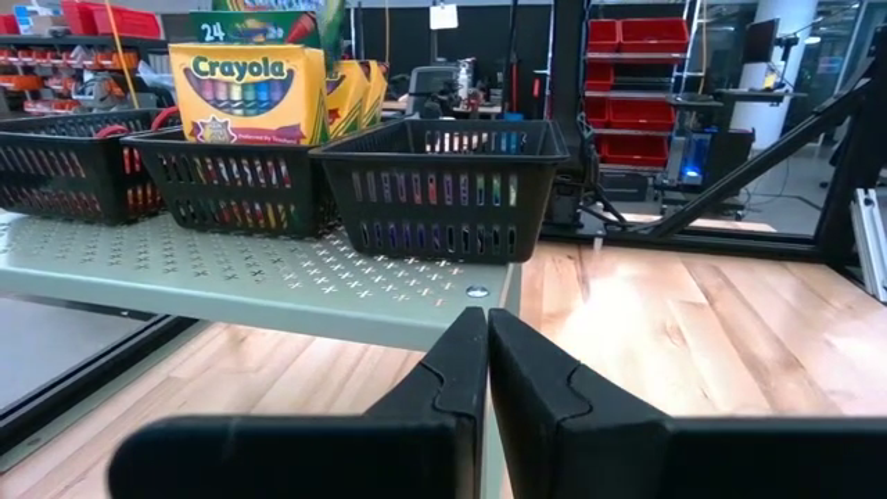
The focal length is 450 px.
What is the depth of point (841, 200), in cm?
57.2
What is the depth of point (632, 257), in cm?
62.9
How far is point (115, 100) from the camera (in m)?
2.333
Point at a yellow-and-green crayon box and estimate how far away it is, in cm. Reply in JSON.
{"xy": [251, 90], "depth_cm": 22.8}
